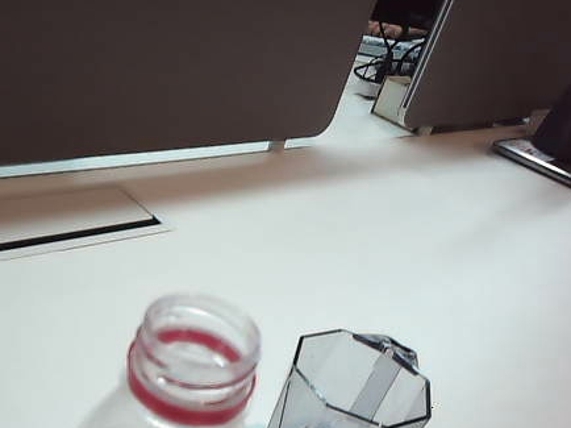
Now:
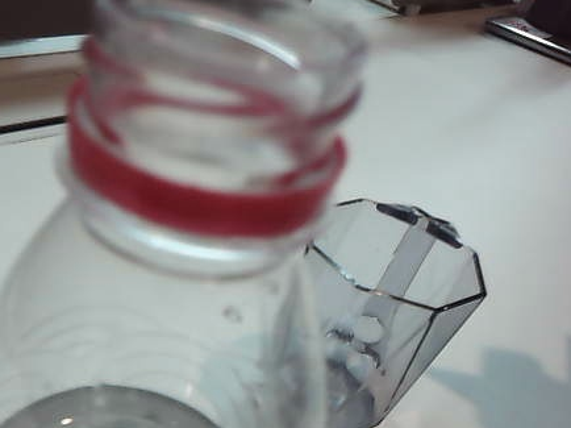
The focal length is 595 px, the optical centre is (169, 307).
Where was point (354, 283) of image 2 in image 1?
[325, 402]
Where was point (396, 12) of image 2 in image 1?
[410, 132]
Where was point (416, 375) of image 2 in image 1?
out of view
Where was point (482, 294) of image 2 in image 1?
[426, 416]
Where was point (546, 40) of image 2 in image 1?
[549, 163]
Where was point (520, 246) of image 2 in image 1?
[497, 362]
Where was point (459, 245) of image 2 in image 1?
[416, 373]
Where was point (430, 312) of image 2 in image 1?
out of view
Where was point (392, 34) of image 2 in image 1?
[402, 155]
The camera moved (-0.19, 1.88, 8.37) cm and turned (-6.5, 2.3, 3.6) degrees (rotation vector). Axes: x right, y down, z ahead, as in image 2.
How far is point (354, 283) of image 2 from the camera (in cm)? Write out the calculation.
In image 1: (325, 402)
Lens distortion: small
Without the rotation = (325, 402) rotated by (6.5, -2.3, -3.6) degrees = (302, 324)
Disparity in x = 302 - 354 = -52 px
Pixels from centre = 302 - 169 = 133 px
Depth = (focal length * move right - pixels from centre * move ahead) / disparity = (595 * (-0.19) - 133 * 8.37) / (-52) = (-113.05 - 1113.21) / (-52) = -1226.26 / (-52) = 23.6 cm
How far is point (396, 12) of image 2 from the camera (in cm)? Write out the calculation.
In image 1: (410, 132)
Lens distortion: small
Without the rotation = (410, 132) rotated by (6.5, -2.3, -3.6) degrees = (378, 44)
Disparity in y = 44 - 12 = 32 px
Pixels from centre = 44 - 307 = -263 px
Depth = (focal length * move down - pixels from centre * move ahead) / disparity = (595 * 1.88 - (-263) * 8.37) / 32 = (1118.6 - (-2201.31)) / 32 = 3319.91 / 32 = 103.7 cm
